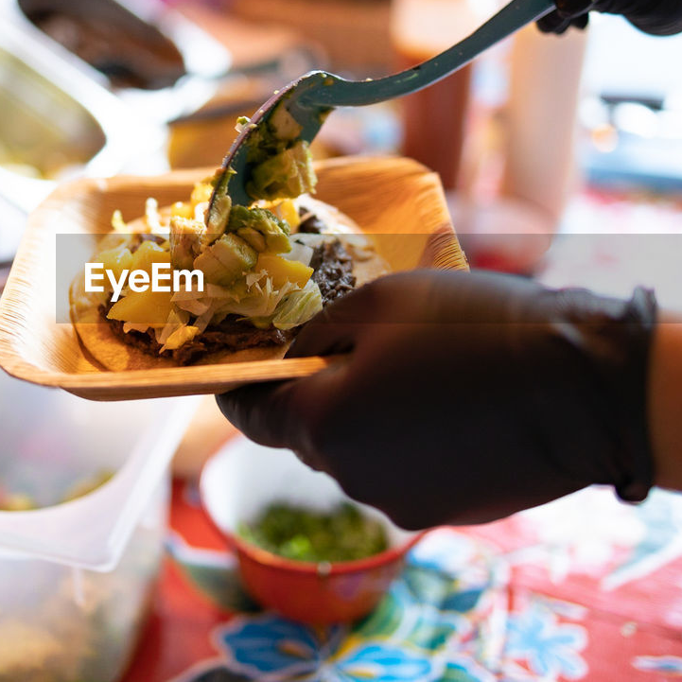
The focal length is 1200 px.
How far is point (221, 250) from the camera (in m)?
0.490
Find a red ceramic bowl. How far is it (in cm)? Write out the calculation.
Pixel: (288, 577)
Opposite edges: (210, 458), (372, 608)
Span in the image = sqrt((372 - 210)**2 + (608 - 458)**2) = 221 px
Physical span ~ 11.9 cm
Distance from the camera = focal length * physical span / span in the image = 1200 * 11.9 / 221 = 64.6 cm
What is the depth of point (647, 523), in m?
0.721
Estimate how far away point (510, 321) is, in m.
0.455
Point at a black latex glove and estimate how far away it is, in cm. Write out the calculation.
Pixel: (464, 393)
Opposite edges: (220, 405), (642, 387)
Span in the image = sqrt((642 - 220)**2 + (405 - 387)**2) = 422 px
Physical span ~ 16.0 cm
Distance from the camera = focal length * physical span / span in the image = 1200 * 16.0 / 422 = 45.5 cm
